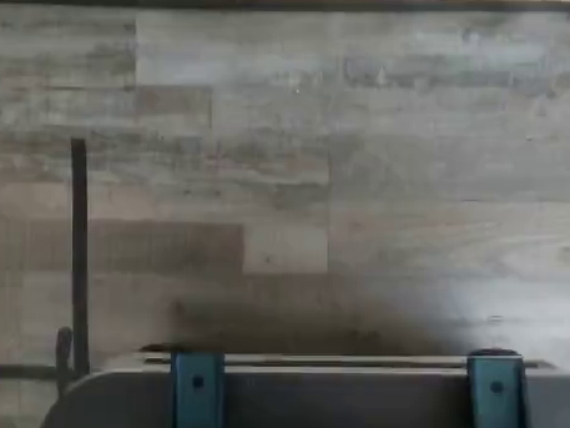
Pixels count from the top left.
For this image, determine the depth of pixel (414, 363). Answer in mm. Roughly is fine. Number only.

674

What distance separates pixel (260, 257) from the camera? Answer in mm. Roughly is fine. Number only.

942

How far from the camera would you say pixel (54, 39) is? Answer in mm. Roughly is fine. Number only.

954

Pixel (444, 381) is it farther from camera than pixel (26, 45)?

no

